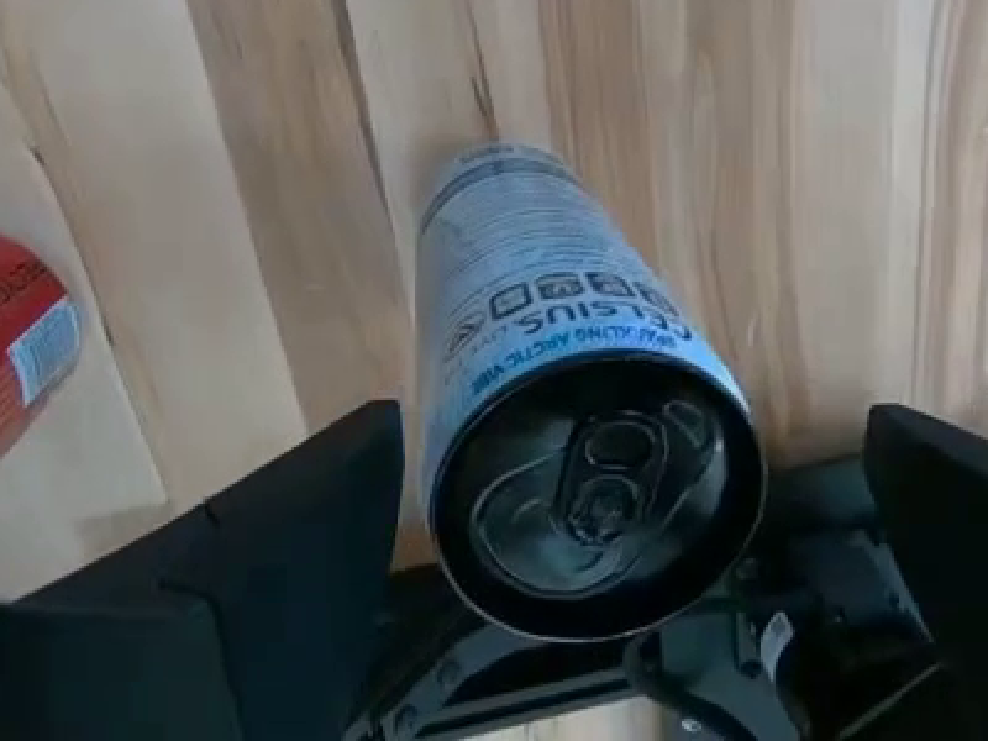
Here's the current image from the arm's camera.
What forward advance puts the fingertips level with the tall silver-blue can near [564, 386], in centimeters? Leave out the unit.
1.1
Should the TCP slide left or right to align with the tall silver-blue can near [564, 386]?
left
